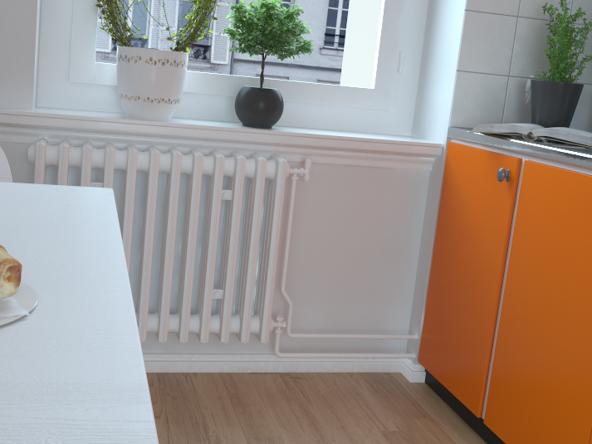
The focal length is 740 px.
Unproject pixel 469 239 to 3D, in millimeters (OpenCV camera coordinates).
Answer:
(515, 51, 2224)

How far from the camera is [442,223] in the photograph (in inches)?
93.9

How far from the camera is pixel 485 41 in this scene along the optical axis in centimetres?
234

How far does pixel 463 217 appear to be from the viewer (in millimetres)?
2260

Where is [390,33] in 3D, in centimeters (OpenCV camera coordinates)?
(32, -64, 251)

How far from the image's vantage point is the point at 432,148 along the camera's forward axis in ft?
7.89

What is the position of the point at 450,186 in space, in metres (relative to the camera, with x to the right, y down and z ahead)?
(0.49, -0.11, 2.35)

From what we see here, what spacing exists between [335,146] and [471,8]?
60 centimetres

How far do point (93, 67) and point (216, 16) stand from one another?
43 cm

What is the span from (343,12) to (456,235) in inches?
32.7

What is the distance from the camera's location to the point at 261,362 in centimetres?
245

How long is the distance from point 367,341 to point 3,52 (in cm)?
149

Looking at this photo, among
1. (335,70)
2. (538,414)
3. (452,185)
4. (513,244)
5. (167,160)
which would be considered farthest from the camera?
(335,70)

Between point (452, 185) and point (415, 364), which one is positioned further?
point (415, 364)

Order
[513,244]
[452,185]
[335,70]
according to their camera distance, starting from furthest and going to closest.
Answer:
[335,70], [452,185], [513,244]

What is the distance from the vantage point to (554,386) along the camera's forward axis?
5.98 feet

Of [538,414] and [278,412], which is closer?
[538,414]

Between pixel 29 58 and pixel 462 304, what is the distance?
1466 millimetres

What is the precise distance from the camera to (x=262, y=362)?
2448 mm

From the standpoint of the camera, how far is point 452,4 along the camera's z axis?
238 cm

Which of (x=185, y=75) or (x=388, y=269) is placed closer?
(x=185, y=75)

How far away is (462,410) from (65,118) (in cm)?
147

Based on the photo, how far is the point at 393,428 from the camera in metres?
2.17
